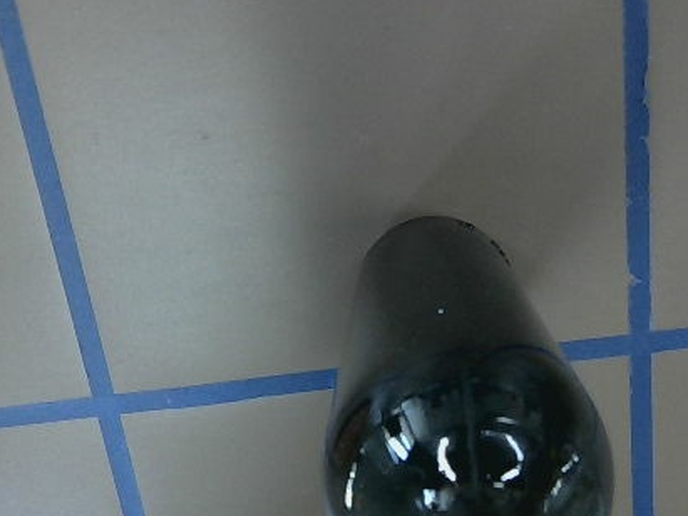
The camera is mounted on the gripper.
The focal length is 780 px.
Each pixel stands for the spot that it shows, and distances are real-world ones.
As the crow flies, the spot at (333, 335) to the spot at (498, 161) is 10.3 cm.
The distance from the camera to the spot at (598, 349) is 33.6 cm.
The distance between the camera and the spot at (575, 20) comes out to 30.0 cm.
The depth of the spot at (596, 98) is 30.7 cm.
